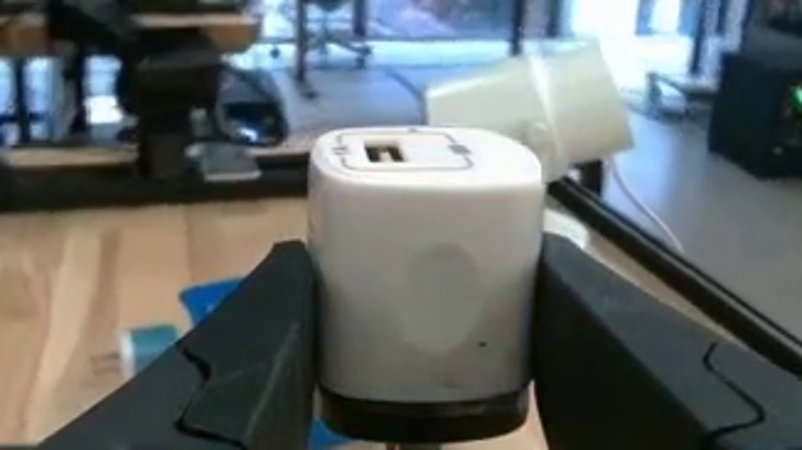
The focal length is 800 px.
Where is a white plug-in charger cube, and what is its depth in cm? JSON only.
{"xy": [426, 193], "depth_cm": 9.4}
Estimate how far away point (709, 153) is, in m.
3.565
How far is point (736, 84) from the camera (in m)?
3.355
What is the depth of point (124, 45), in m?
0.695
